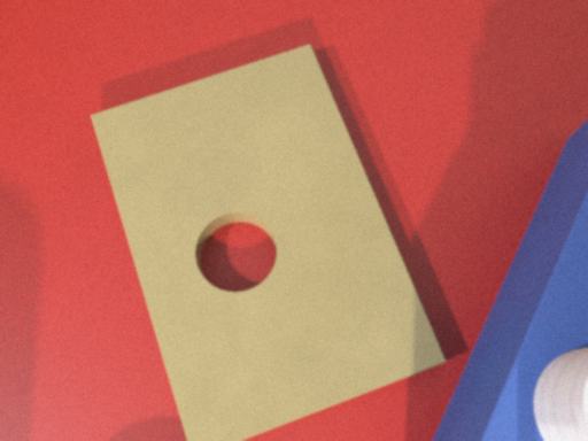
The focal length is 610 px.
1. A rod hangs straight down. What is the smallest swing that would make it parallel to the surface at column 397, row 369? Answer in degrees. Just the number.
90
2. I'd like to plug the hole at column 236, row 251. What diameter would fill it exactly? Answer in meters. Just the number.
0.036
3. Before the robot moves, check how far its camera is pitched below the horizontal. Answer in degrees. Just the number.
73
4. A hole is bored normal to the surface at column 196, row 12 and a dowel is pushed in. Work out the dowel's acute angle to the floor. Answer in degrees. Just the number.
90
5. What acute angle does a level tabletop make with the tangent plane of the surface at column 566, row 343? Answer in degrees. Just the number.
1
